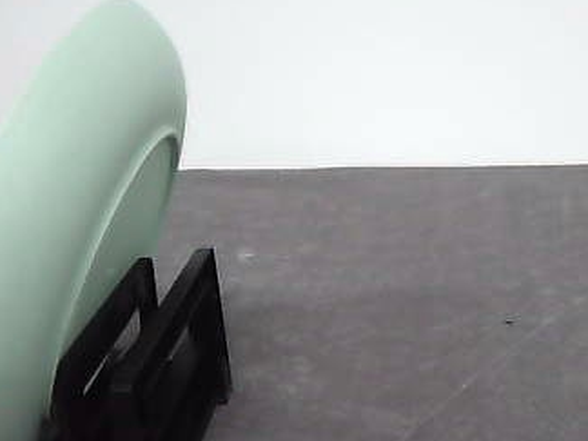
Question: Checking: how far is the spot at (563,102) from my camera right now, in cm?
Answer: The spot at (563,102) sits about 69 cm away.

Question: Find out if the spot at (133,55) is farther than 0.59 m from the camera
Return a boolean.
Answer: False

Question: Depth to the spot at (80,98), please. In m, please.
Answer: That's 0.26 m.

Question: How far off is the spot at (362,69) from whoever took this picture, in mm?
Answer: Maybe 702 mm.

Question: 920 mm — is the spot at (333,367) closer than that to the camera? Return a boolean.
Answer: True

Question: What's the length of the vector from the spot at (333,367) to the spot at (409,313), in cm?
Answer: Around 7 cm.

